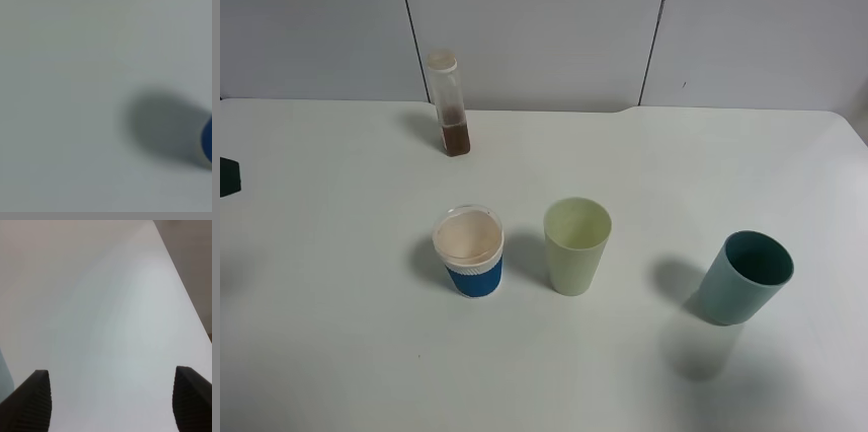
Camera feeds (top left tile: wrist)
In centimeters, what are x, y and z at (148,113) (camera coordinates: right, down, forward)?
(3.9, 0.7, 36.8)

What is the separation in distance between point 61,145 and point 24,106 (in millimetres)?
49

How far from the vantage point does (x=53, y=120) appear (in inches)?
13.63

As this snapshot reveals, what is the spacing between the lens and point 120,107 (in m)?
0.365

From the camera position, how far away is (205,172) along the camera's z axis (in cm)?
35.0

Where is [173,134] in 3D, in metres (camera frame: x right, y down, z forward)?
(0.060, 0.026, 0.362)

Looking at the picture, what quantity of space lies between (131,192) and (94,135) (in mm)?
57

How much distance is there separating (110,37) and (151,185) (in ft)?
0.511

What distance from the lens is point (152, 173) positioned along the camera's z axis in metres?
0.341

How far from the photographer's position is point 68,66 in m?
0.377

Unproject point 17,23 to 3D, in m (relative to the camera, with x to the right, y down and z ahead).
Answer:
(-0.089, -0.084, 0.390)

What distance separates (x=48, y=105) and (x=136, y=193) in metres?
0.108

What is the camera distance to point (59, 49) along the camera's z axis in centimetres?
38.4

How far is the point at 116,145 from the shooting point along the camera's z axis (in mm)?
346

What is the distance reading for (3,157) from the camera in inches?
12.67

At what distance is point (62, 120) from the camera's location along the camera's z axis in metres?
0.348

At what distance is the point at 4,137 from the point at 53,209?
0.073m

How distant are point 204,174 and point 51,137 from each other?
0.134 metres
